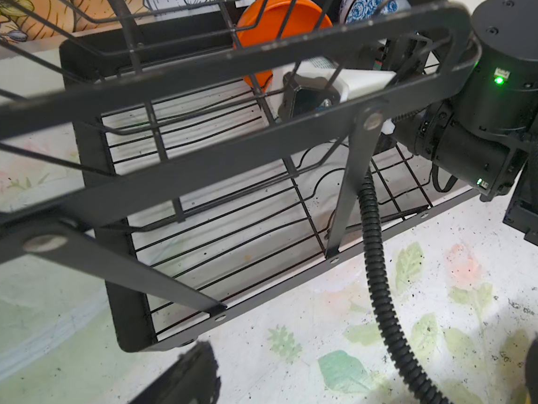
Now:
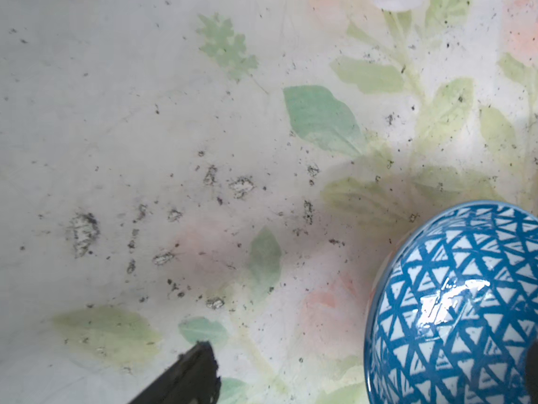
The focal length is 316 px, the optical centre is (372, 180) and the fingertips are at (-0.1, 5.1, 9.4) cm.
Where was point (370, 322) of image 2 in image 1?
out of view
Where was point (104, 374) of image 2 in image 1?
out of view
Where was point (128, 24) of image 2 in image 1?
[233, 347]
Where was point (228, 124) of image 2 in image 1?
[289, 393]
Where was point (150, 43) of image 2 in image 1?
[244, 355]
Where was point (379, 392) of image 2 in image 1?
out of view
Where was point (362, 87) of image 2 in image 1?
[364, 342]
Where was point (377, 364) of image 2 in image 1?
out of view
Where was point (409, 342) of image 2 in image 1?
out of view
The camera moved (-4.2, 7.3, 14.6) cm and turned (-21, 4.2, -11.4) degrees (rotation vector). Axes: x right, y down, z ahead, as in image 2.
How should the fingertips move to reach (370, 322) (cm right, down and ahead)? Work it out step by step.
In image 1: out of view, so can't triangulate
Depth ~ 12.5 cm
Right of the camera ~ -0.1 cm
Down from the camera ~ 5.2 cm
Offset = (right, down, depth) - fingertips = (-0.1, 5.2, 12.5) - (-0.1, 5.1, 9.4) = (0.0, 0.1, 3.1) cm
Between the fingers? no
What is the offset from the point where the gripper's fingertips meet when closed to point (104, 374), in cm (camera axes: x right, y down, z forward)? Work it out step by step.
In image 1: out of view, so can't triangulate
Depth ~ 14.5 cm
Right of the camera ~ -12.3 cm
Down from the camera ~ 8.3 cm
Offset = (right, down, depth) - fingertips = (-12.3, 8.3, 14.5) - (-0.1, 5.1, 9.4) = (-12.2, 3.2, 5.1) cm
Between the fingers? no
